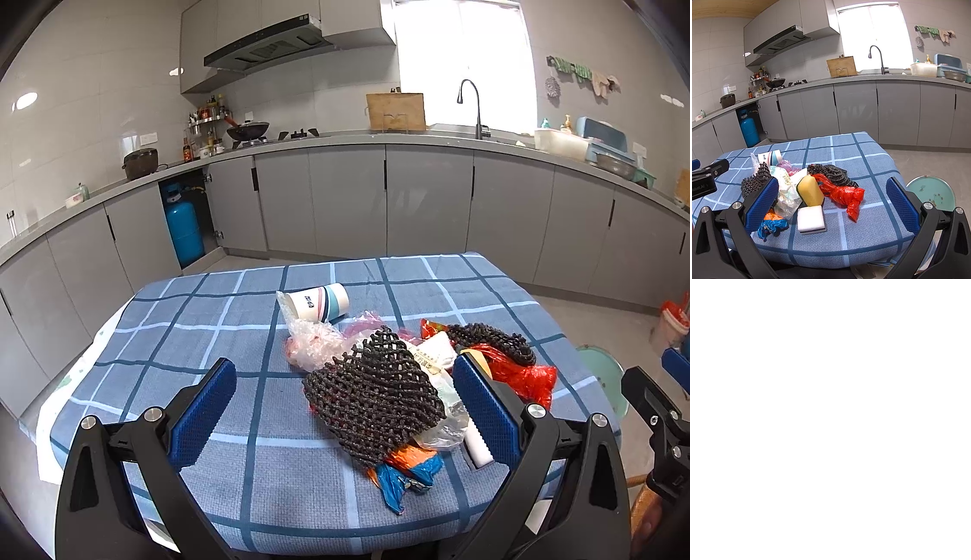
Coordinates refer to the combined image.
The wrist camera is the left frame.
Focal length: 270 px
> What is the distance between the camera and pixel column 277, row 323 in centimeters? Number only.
44.3
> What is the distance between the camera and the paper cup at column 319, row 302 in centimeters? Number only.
39.8
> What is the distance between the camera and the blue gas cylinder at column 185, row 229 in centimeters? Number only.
164.7
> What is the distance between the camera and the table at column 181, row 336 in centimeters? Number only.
41.2
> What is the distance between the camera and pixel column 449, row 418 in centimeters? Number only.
22.2
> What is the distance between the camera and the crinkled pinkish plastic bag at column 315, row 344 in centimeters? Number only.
31.4
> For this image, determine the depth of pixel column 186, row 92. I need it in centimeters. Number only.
159.9
